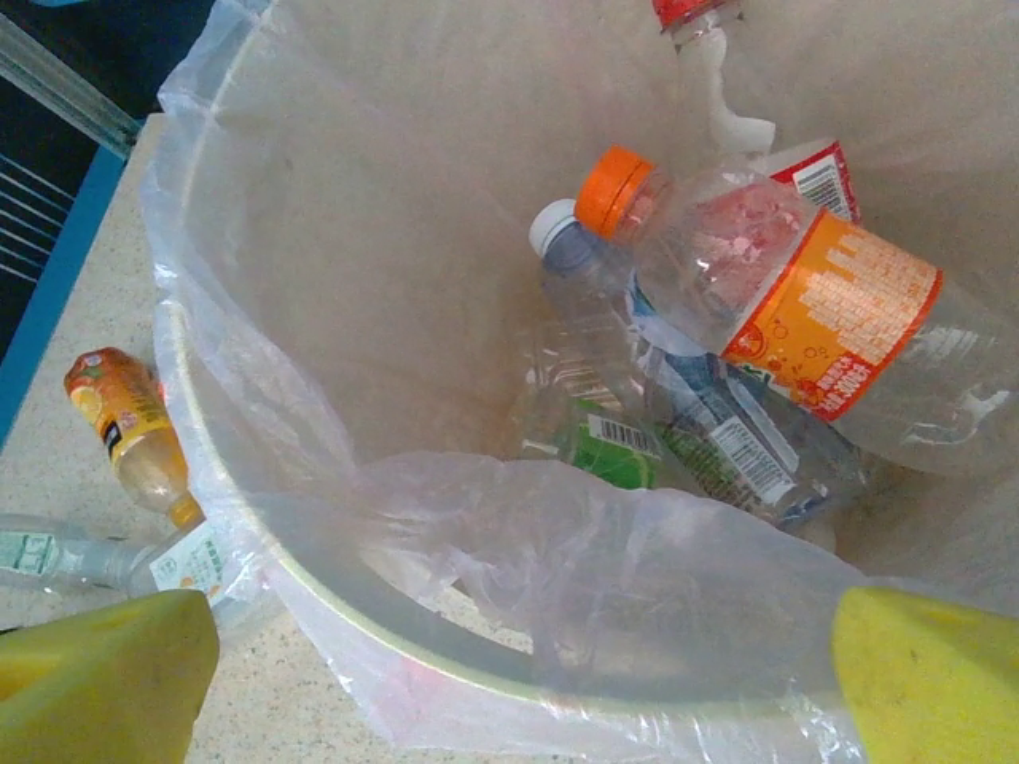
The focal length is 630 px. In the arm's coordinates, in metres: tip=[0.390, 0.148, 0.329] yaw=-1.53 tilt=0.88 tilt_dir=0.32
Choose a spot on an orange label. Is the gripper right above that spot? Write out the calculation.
Orange label: at (796, 304)
Going straight down, the gripper lands at: (573, 622)
Error right in the picture ≈ 0.059 m
Error up in the picture ≈ 0.091 m
Picture right, in the arm's axes = (cos(yaw), sin(yaw)) = (cos(-1.53), sin(-1.53)) = (0.041, -0.999)
Picture up, in the arm's axes = (-sin(yaw), cos(yaw)) = (0.999, 0.041)
Move = error right × picture right + error up × picture up = 0.059 × (0.041, -0.999) + 0.091 × (0.999, 0.041) = (0.093, -0.055) m
Goal = tip + move = (0.390, 0.148) + (0.093, -0.055) = (0.483, 0.093) m
Distance to move = √(0.093² + (-0.055)²) = 0.108 m
Lined up (within 0.02 m)? 0.108 ≥ 0.02, so no
